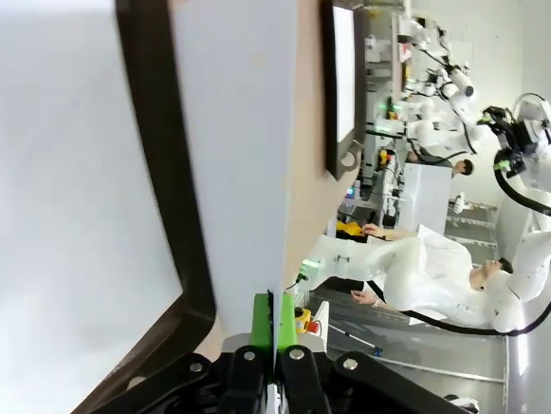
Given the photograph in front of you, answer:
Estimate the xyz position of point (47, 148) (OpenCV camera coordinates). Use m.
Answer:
(-0.134, -0.035, 0.169)

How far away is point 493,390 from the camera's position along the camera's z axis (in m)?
2.815

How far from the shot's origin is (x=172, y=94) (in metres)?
0.236

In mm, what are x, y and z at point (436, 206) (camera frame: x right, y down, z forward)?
(1171, -4, 2300)

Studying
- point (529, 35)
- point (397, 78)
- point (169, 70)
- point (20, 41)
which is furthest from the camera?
point (529, 35)

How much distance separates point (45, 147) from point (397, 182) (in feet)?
8.421

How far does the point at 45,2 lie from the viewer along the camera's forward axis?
0.140m

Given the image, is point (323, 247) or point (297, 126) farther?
point (323, 247)

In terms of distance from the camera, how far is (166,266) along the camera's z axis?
11.46 inches

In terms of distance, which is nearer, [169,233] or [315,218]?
[169,233]

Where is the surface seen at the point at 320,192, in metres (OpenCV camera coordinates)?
(0.092, -0.030, 0.700)

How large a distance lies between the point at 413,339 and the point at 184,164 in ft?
13.456

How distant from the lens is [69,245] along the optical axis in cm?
19.4

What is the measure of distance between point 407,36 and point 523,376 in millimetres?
3458

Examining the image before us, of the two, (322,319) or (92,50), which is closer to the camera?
(92,50)

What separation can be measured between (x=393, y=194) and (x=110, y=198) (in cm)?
248.2

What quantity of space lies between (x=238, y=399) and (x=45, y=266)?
165mm

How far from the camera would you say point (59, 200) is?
18.3cm

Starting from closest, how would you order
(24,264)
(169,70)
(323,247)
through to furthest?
(24,264), (169,70), (323,247)

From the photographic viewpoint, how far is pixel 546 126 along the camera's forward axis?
53.2 cm

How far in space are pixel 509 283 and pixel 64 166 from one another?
3.447ft

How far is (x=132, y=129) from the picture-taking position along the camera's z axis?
0.230 m

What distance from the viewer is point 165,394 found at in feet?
0.274
